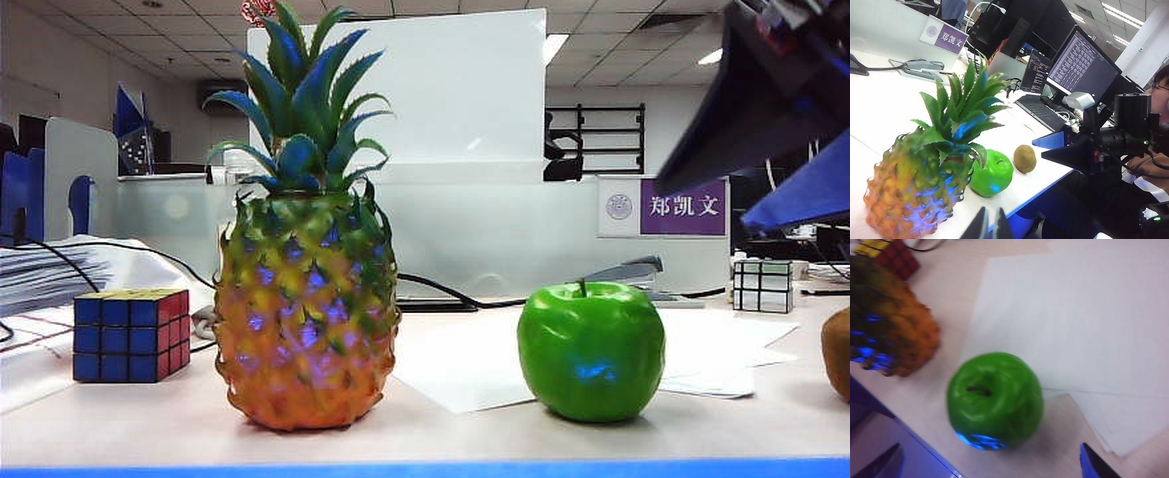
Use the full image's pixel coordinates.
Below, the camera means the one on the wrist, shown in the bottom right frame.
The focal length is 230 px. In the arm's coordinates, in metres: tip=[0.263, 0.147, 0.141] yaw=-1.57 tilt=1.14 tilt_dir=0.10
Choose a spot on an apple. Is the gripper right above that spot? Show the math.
Apple: at (994, 399)
Where the gripper would land: (1032, 477)
Error right in the image ~ -0.017 m
Error up in the image ~ 0.043 m
Image right, in the arm's axes = (cos(yaw), sin(yaw)) = (cos(-1.57), sin(-1.57)) = (0.001, -1.000)
Image up, in the arm's axes = (-sin(yaw), cos(yaw)) = (1.000, 0.001)
Move = error right * image right + error up * image up = -0.017 * (0.001, -1.000) + 0.043 * (1.000, 0.001) = (0.043, 0.017) m
Target = tip + move = (0.263, 0.147) + (0.043, 0.017) = (0.306, 0.164) m
Length of the move = sqrt(0.043**2 + 0.017**2) = 0.046 m
Lined up (within 0.02 m)? 0.046 >= 0.02, so no
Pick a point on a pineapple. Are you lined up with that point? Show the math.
Pineapple: at (895, 334)
Where the gripper would land: (1032, 477)
Error right in the image ~ -0.117 m
Error up in the image ~ 0.112 m
Image right, in the arm's axes = (cos(yaw), sin(yaw)) = (cos(-1.57), sin(-1.57)) = (0.001, -1.000)
Image up, in the arm's axes = (-sin(yaw), cos(yaw)) = (1.000, 0.001)
Move = error right * image right + error up * image up = -0.117 * (0.001, -1.000) + 0.112 * (1.000, 0.001) = (0.112, 0.117) m
Target = tip + move = (0.263, 0.147) + (0.112, 0.117) = (0.375, 0.264) m
Length of the move = sqrt(0.112**2 + 0.117**2) = 0.162 m
Lined up (within 0.02 m)? 0.162 >= 0.02, so no
